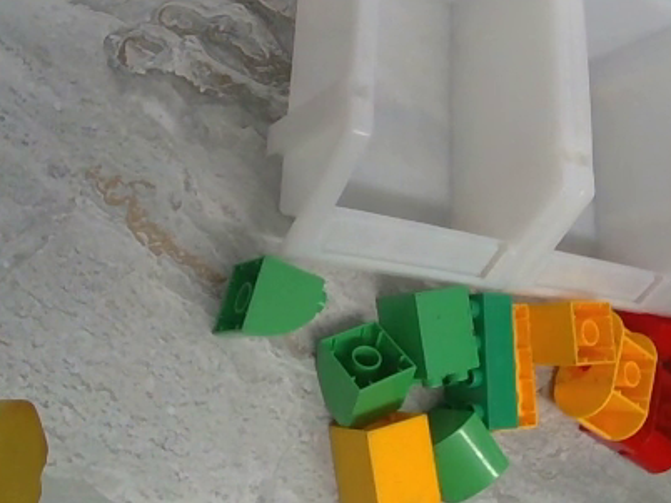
If every pixel's x is replaced by image width minus x, does the green curved brick near [272, 298] then sit to the left or right of the orange lego near [384, 460]?
=> right
For a vector drawn from the orange lego near [384, 460] to the green curved brick near [272, 298] in image coordinates, does its horizontal component point left or right?
=> left
Reading the image from its top edge downward, does the orange lego near [384, 460] come after the green curved brick near [272, 298]?
=> yes
If y increases upward from the bottom of the image, is the y of the orange lego near [384, 460] minus the y of the green curved brick near [272, 298] positive or negative?
=> negative
